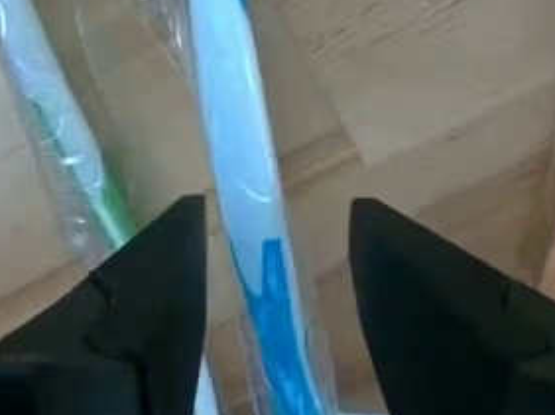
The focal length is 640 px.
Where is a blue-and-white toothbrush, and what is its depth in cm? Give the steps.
Pixel: (225, 56)
Endpoints: (220, 190), (277, 178)
Size in the image = sqrt((277 - 220)**2 + (190 - 178)**2) = 58 px
Actual size ~ 1.0 cm
Depth = focal length * actual size / size in the image = 640 * 1.0 / 58 = 11.0 cm
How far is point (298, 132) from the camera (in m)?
0.126
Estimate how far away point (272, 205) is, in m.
0.108
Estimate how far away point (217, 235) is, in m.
0.136
